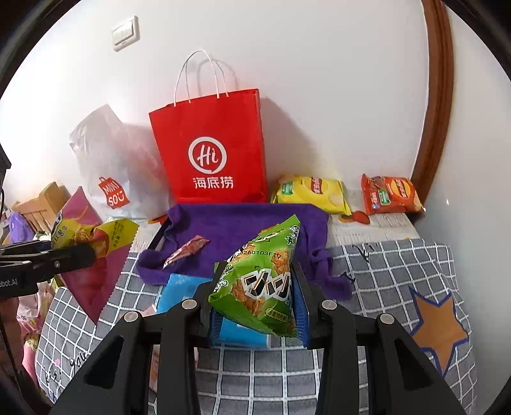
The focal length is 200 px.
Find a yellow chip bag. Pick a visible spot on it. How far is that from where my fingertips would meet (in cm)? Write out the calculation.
Where the fingertips would meet: pixel (261, 271), depth ≈ 12.9 cm
Yellow chip bag: pixel (323, 193), depth ≈ 44.7 cm
Ahead = object depth - fingertip depth = 44.7 - 12.9 = 31.8 cm
Right of the fingertips ≈ 15.0 cm
Down from the fingertips ≈ -9.2 cm
Total distance = sqrt(ahead^2 + right^2 + down^2) = sqrt(31.8^2 + 15.0^2 + (-9.2)^2) = 36.3 cm
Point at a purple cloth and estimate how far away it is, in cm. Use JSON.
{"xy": [229, 226], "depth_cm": 42.9}
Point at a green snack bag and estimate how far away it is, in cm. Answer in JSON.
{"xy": [251, 294], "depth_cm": 8.2}
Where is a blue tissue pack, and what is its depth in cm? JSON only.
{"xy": [181, 287], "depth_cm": 24.9}
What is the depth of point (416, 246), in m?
0.33
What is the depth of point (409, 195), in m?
0.42
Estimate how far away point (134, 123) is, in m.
0.42
